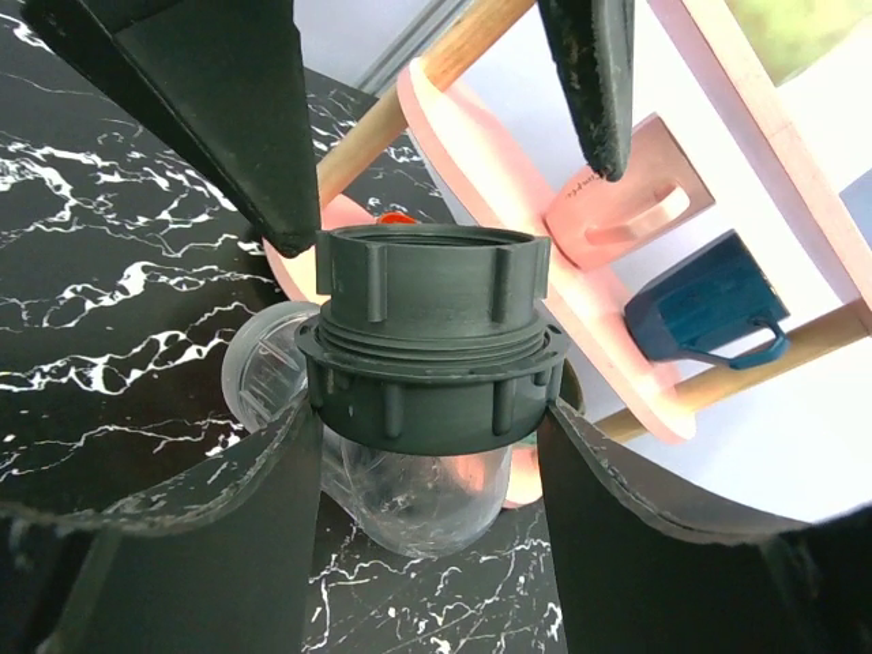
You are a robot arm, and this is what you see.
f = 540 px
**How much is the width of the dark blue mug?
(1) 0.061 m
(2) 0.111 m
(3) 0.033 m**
(2)

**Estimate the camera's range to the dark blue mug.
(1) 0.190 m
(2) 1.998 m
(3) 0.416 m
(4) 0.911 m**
(3)

